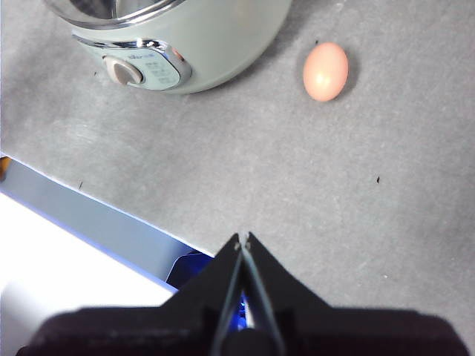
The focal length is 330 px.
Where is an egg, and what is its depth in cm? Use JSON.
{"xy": [325, 68], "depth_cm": 31.8}
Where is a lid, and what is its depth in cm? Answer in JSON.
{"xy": [87, 14], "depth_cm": 32.0}
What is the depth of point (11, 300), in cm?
41.8
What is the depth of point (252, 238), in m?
0.122
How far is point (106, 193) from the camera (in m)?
0.408
